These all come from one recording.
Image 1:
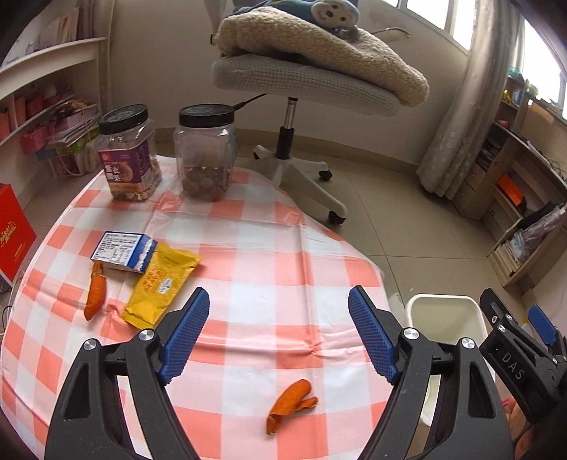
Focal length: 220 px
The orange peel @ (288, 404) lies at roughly 16 cm from the camera.
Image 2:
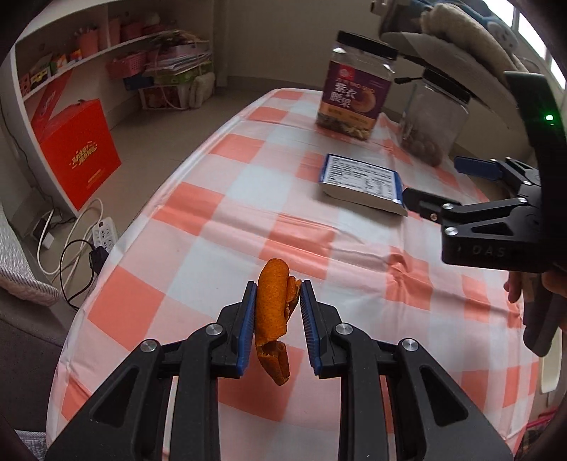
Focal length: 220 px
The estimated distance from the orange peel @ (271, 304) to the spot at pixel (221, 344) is 3 cm.
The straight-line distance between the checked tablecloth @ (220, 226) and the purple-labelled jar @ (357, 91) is 26 cm.
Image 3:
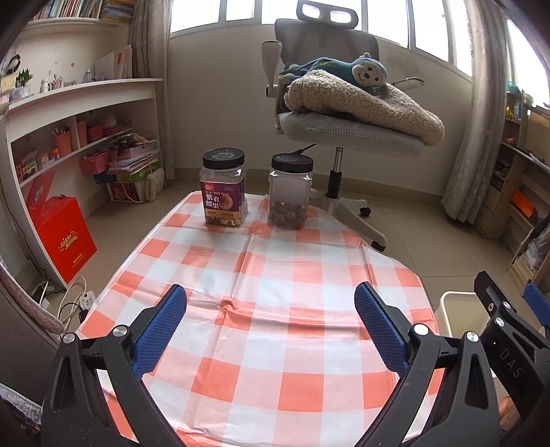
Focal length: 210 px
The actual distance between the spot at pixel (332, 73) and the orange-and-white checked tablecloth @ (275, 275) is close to 61 cm.
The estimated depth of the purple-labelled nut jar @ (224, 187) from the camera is 44 cm.
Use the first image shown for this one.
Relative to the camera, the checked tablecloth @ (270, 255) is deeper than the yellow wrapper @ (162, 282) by 7 cm.
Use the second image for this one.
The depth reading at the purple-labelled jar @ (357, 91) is 25 cm.
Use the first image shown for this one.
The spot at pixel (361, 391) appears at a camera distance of 19 cm.
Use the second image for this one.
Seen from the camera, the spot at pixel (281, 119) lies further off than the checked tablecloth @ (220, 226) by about 13 cm.
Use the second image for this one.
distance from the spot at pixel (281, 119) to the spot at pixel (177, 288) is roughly 29 cm
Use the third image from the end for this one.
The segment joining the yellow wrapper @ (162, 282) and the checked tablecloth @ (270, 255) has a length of 16 cm.
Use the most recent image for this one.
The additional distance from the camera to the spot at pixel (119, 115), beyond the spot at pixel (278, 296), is 65 cm.
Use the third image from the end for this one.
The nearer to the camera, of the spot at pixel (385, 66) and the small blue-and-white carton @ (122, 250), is the small blue-and-white carton @ (122, 250).
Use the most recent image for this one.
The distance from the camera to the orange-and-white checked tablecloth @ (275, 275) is 38 cm.
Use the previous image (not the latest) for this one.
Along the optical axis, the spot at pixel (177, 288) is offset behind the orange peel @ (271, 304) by 5 cm.
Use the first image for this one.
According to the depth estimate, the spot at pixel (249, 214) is 37 cm from the camera.
